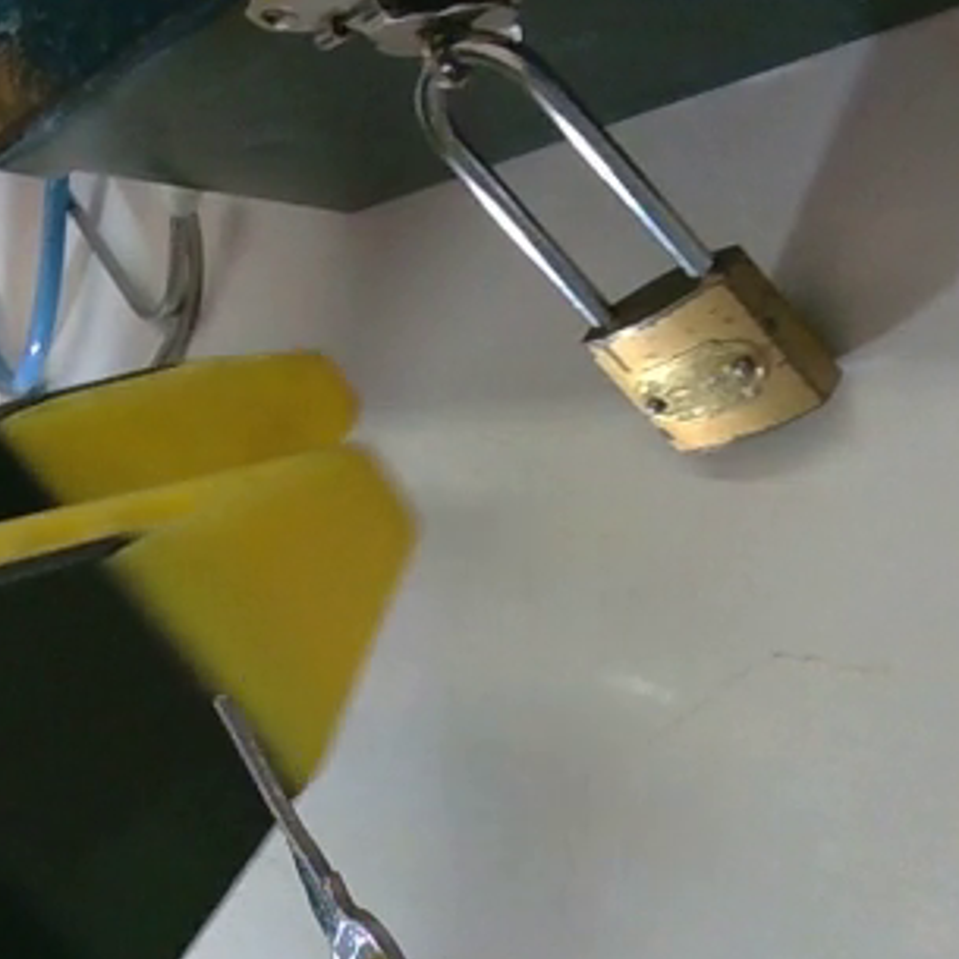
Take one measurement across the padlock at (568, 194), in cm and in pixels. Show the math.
Actual size ≈ 7.4 cm
Endpoints: (432, 43), (777, 426)
Size in pixels = √((777 - 432)² + (426 - 43)²) = 515 px
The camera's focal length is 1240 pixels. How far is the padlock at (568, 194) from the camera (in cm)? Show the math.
Distance from the camera = focal length × actual size / size in pixels = 1240 × 7.4 / 515 = 17.8 cm
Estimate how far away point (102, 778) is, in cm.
13.8
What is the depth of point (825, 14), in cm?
17.0
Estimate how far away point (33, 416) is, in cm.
21.8
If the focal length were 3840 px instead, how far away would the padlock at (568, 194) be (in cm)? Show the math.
Distance from the camera = focal length × actual size / size in pixels = 3840 × 7.4 / 515 = 55.2 cm
